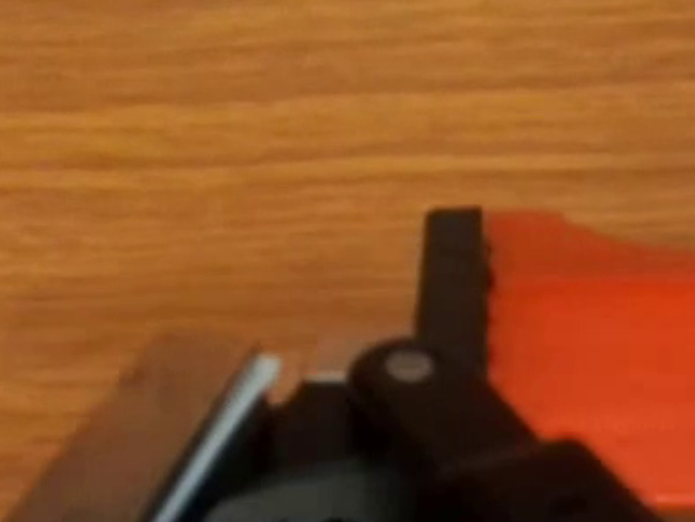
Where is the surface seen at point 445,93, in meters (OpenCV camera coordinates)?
(0.020, -0.033, 0.256)

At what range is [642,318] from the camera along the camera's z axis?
15.1 cm

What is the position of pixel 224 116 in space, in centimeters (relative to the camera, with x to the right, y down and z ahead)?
(-2.4, -2.9, 26.7)

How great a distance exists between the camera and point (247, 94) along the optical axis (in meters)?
0.265

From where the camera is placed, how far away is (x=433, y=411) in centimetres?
11.9

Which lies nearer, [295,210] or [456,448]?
[456,448]

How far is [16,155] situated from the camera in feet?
0.914

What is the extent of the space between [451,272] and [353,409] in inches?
1.08

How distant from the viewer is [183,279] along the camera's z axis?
27.9cm

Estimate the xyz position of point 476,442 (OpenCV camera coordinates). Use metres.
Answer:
(0.011, 0.015, 0.112)

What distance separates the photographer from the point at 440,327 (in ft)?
0.444

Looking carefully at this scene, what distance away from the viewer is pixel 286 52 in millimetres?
260

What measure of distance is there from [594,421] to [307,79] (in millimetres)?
126

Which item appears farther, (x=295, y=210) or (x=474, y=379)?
(x=295, y=210)

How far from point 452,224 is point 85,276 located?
0.457 ft

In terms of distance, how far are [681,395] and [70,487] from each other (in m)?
0.075

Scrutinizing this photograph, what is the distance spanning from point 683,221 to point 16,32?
139mm

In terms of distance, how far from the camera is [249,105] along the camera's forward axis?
0.265 m

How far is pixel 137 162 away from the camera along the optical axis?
0.897ft

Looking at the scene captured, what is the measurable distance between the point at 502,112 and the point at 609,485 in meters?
0.164
